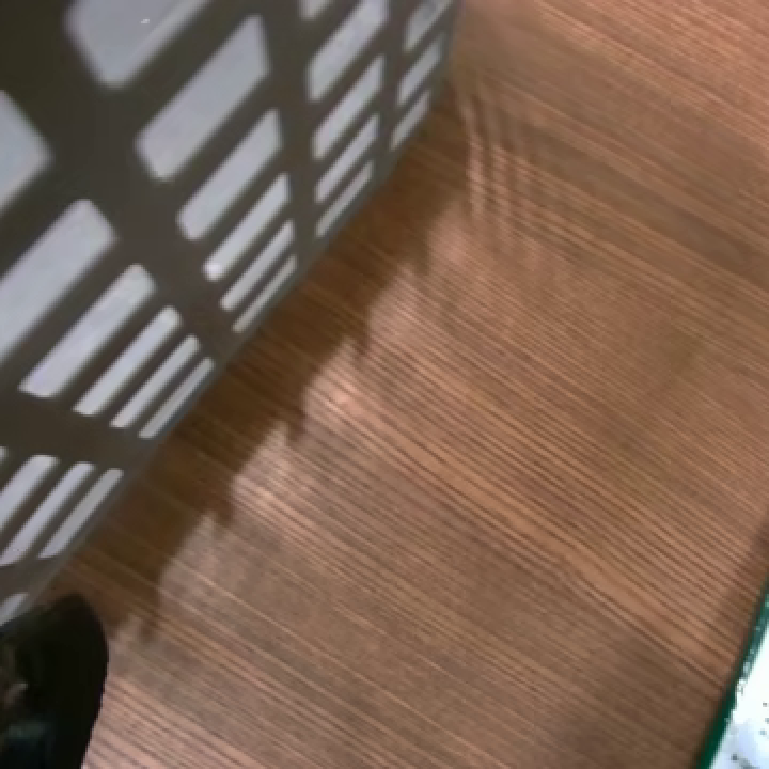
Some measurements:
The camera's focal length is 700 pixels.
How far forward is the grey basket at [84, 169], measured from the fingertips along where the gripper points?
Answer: 1.9 centimeters
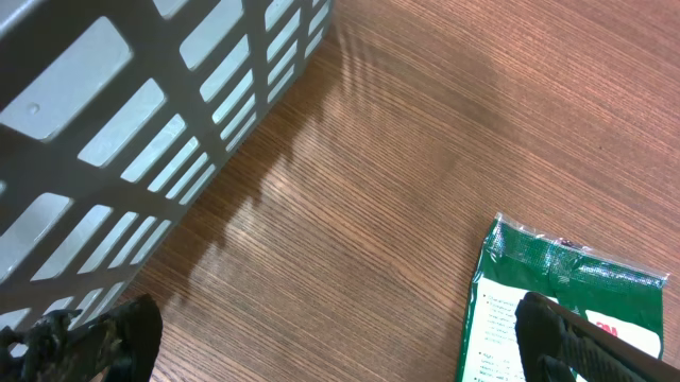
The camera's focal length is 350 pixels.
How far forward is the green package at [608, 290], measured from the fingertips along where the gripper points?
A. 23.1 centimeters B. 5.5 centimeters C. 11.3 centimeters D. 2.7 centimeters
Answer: C. 11.3 centimeters
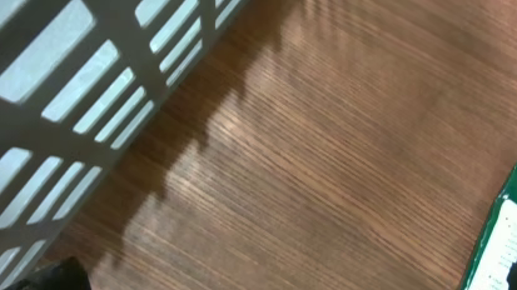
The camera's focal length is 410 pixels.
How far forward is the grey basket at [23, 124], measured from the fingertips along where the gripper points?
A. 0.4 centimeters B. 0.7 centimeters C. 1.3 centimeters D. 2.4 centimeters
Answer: D. 2.4 centimeters
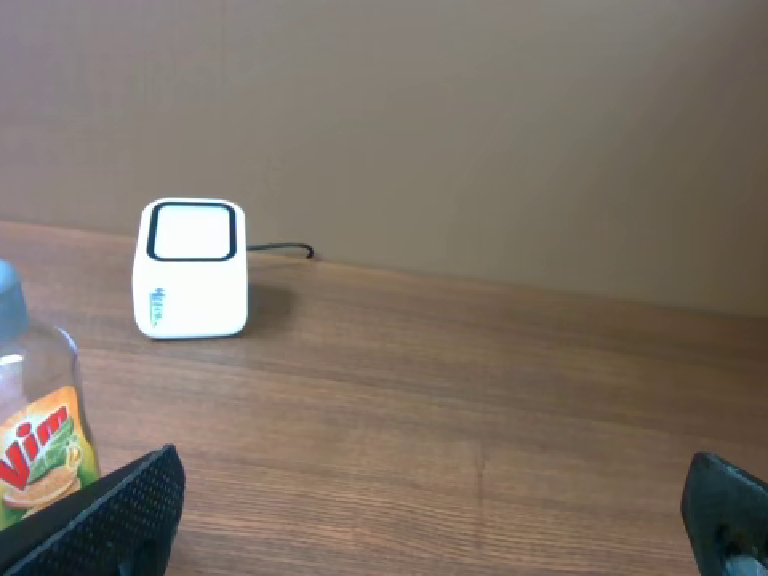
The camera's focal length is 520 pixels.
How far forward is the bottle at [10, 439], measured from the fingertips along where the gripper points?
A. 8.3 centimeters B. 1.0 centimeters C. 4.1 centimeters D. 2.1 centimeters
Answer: A. 8.3 centimeters
